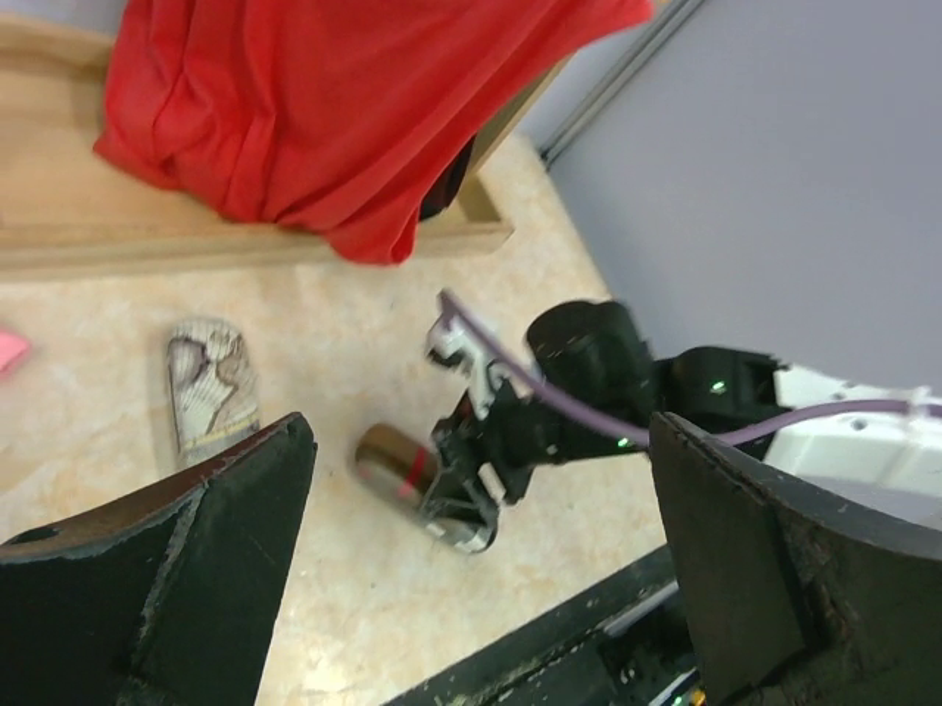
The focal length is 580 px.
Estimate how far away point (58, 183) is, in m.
0.490
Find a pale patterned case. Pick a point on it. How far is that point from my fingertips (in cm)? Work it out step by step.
Where the fingertips would meet: pixel (482, 428), depth ≈ 14.9 cm
Pale patterned case: pixel (208, 387), depth ≈ 44.4 cm
Forward = object depth − fingertip depth = 44.4 − 14.9 = 29.5 cm
Right of the fingertips ≈ -21.1 cm
Down from the fingertips ≈ 0.7 cm
Total distance = √(forward² + right² + down²) = √(29.5² + (-21.1)² + 0.7²) = 36.3 cm
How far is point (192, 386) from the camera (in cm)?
43.9
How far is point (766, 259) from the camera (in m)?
0.819
